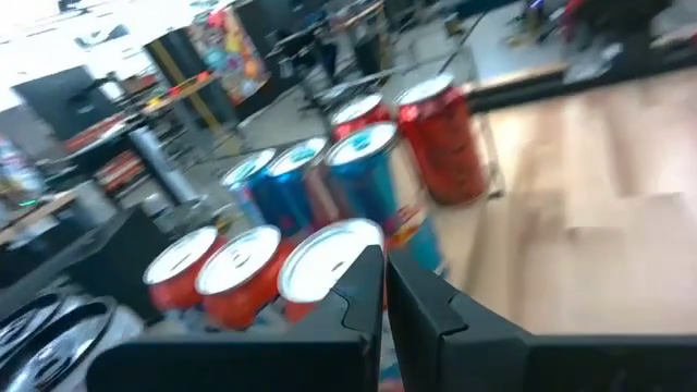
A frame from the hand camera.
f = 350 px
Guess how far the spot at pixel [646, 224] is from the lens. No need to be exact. The depth is 31 cm.
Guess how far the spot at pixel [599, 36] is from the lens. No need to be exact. The depth is 55 cm.
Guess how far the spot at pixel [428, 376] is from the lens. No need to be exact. The depth is 6 cm.
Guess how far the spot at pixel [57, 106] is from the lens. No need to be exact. The depth is 247 cm.
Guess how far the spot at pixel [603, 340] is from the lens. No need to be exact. The depth is 3 cm.
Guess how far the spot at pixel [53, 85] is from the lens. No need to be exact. The depth is 248 cm.
